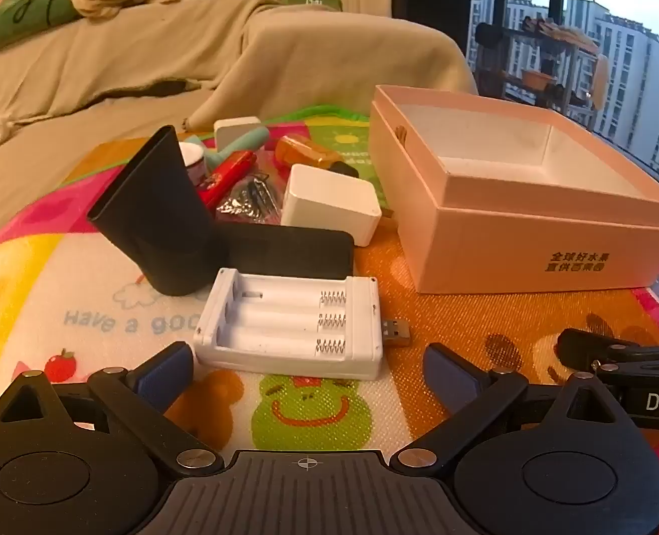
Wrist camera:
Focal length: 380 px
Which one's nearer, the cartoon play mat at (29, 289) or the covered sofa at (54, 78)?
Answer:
cartoon play mat
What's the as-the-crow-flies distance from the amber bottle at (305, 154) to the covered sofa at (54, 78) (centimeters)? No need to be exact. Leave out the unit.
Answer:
97
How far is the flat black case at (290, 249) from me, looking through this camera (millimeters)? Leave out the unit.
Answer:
194
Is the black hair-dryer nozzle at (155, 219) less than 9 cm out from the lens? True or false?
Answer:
False.
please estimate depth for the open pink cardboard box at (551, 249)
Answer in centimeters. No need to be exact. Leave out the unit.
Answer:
17
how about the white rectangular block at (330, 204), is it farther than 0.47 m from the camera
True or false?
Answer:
False.
